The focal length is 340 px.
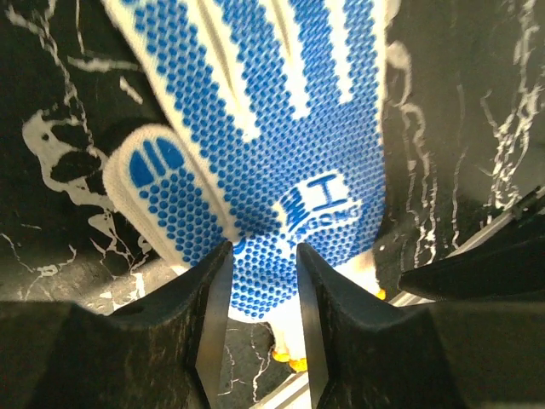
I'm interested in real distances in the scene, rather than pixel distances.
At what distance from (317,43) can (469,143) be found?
16.8cm

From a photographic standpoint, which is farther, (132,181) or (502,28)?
(502,28)

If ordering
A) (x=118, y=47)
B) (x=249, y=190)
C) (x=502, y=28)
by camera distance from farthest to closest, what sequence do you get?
(x=502, y=28) → (x=249, y=190) → (x=118, y=47)

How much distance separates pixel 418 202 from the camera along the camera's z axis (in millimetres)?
238

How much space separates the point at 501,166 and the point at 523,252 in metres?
0.162

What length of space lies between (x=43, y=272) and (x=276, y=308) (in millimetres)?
107

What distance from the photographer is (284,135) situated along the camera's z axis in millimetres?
154

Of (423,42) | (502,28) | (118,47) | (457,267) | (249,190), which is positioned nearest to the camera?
(118,47)

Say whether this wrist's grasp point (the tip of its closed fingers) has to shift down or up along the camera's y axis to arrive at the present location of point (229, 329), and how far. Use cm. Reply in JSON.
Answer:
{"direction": "down", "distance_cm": 5.0}

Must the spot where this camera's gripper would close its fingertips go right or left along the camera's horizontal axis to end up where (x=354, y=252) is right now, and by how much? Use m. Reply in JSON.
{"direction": "right", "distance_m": 0.051}

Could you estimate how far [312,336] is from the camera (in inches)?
4.24

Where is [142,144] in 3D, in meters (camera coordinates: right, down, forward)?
(-0.046, -0.024, 0.125)

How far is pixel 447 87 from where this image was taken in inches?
8.53

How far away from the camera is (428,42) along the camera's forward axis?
197mm

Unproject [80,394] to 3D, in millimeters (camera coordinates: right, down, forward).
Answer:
(-22, 22, 38)

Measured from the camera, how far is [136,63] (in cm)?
12.5

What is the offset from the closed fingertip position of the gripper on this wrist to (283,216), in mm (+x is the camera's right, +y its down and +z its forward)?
(9, -15, 13)

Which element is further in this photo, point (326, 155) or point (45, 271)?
point (326, 155)

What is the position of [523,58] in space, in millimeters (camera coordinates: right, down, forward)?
(195, -113, 250)

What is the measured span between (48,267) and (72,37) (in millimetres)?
87

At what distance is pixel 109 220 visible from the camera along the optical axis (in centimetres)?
13.8

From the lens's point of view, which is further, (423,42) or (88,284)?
(423,42)

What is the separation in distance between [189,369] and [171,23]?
111 mm

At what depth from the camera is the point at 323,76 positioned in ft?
0.502

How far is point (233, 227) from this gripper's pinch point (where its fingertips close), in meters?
0.017

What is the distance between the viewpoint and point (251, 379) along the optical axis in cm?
20.7

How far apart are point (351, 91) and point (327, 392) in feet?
0.438
